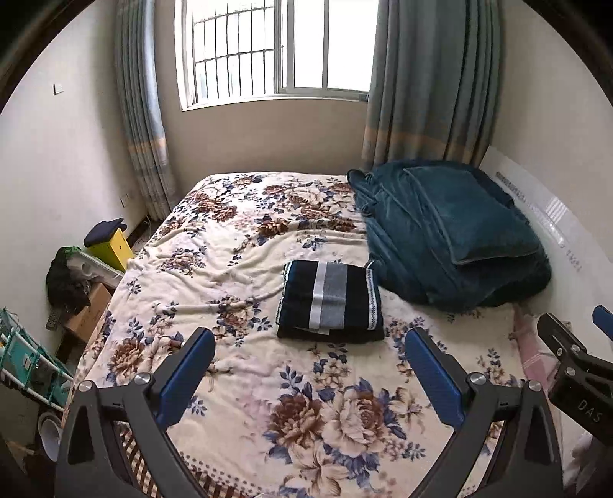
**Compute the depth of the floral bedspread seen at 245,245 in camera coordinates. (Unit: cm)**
roughly 87.6 cm

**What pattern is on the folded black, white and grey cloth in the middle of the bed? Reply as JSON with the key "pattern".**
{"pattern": "striped"}

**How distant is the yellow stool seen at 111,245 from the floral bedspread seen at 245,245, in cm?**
roughly 103.1 cm

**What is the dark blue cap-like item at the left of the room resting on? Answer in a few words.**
A yellow box-like object

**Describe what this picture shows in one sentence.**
Black gripper arms with blue pads reach over a bed in a bedroom, where a folded cloth and a pile of teal bedding lie below a curtained window.

